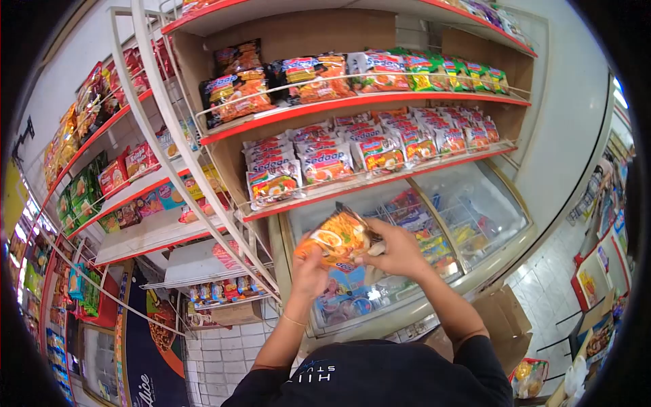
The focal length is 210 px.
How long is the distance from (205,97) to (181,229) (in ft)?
1.830

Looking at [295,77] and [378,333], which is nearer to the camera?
[295,77]

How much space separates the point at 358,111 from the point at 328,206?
42.6 centimetres

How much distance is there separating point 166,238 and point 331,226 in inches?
29.95

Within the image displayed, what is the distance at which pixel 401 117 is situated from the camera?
0.676 m

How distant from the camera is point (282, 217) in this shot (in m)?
0.739

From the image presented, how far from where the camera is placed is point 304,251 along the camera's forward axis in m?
0.330

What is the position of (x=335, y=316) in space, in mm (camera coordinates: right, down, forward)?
(50, 452, 783)

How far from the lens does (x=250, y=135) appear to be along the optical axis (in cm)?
64.4

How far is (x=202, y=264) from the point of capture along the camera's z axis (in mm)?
896

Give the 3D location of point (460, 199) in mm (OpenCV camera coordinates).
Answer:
(721, -45, 925)

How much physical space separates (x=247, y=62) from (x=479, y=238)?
1.178 metres

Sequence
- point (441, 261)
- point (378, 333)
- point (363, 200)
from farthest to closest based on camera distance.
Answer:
1. point (363, 200)
2. point (441, 261)
3. point (378, 333)

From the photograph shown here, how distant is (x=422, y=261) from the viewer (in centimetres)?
28.7

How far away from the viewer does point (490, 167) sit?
2.749 feet

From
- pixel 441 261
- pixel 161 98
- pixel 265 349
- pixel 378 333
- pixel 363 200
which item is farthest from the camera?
pixel 363 200

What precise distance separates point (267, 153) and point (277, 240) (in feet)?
0.927

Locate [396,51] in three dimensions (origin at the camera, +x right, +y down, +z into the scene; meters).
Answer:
(0.244, -0.523, 0.514)

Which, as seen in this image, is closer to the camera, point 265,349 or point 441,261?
point 265,349

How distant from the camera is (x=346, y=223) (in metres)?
0.302

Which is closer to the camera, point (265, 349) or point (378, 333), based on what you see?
point (265, 349)

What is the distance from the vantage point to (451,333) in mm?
279

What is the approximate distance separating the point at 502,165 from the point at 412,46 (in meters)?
0.751
